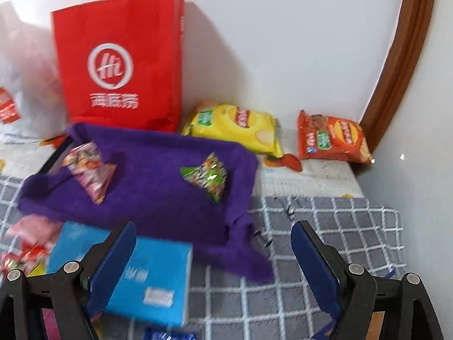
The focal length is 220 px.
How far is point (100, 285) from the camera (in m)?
0.066
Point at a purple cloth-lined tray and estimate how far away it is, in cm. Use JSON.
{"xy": [152, 191], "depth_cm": 33.0}
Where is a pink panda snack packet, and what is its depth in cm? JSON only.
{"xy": [90, 171], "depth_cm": 29.0}
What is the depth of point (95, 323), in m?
0.178
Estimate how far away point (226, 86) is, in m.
0.459
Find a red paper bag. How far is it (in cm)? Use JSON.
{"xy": [123, 64], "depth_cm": 31.8}
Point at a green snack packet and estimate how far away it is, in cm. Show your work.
Location: (208, 175)
Edge pixels: (198, 186), (218, 159)
Apparent size = sqrt((218 - 198)^2 + (186 - 159)^2) = 34 px
True size: about 4.9 cm
Distance from the camera = focal length * true size / apparent size = 220 * 4.9 / 34 = 31.7 cm
